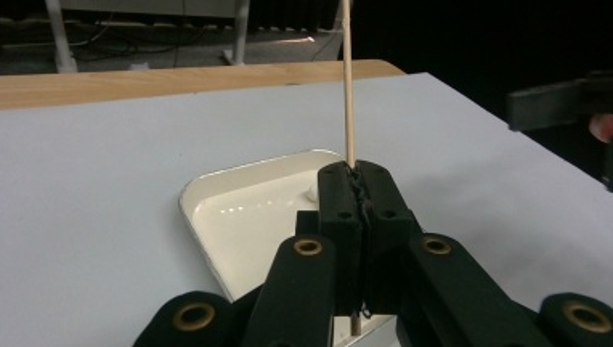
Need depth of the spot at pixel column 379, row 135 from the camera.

Its depth is about 15.4 in.

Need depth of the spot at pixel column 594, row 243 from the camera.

Its depth is about 12.9 in.

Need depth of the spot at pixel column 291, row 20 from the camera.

Its depth is about 92.0 in.

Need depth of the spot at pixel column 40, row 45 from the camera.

Its depth is about 61.2 in.

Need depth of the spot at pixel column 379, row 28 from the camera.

Its depth is about 49.2 in.

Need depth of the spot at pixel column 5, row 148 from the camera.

Its depth is about 10.2 in.

